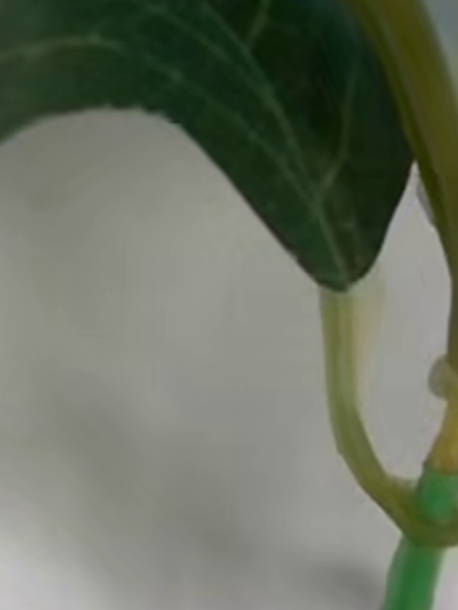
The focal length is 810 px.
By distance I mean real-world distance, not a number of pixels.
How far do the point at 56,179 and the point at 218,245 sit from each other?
2.3 centimetres

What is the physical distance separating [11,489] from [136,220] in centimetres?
4.1

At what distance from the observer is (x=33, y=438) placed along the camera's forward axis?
0.364 ft

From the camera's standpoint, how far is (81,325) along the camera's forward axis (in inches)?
4.25

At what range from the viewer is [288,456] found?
0.107 metres

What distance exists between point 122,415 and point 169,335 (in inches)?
0.50

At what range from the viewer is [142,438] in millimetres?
109

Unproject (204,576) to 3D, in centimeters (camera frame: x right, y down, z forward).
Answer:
(-0.3, 3.6, 11.0)

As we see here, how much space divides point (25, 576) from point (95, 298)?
40mm

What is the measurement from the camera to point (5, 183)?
0.108 meters

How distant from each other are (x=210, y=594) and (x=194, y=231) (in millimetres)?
49

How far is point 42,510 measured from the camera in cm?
11.4

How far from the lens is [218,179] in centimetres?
10.5

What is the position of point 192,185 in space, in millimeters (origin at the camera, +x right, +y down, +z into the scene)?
(-5, -16, 105)

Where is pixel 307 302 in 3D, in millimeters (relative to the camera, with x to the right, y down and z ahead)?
(10, 0, 105)

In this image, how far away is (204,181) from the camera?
0.105m

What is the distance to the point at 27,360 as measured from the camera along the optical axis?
0.364 ft
